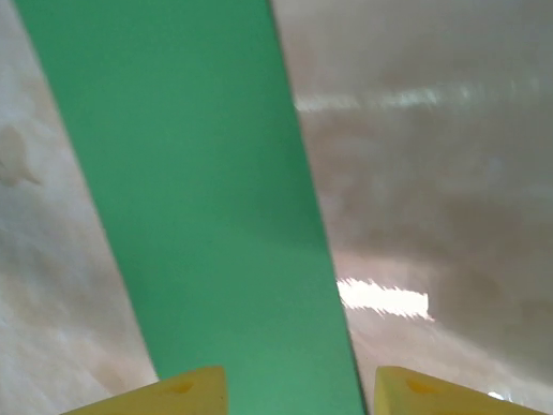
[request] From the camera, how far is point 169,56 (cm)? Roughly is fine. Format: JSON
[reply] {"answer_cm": 12}
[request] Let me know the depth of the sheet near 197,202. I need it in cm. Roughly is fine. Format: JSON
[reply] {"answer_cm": 14}
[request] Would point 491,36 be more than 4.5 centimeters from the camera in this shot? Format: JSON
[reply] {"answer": true}
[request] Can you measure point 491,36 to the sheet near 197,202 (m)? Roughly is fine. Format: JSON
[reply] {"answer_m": 0.09}
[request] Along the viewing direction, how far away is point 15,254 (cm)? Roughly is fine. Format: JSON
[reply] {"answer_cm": 23}
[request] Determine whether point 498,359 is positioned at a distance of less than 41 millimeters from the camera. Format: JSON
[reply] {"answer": false}
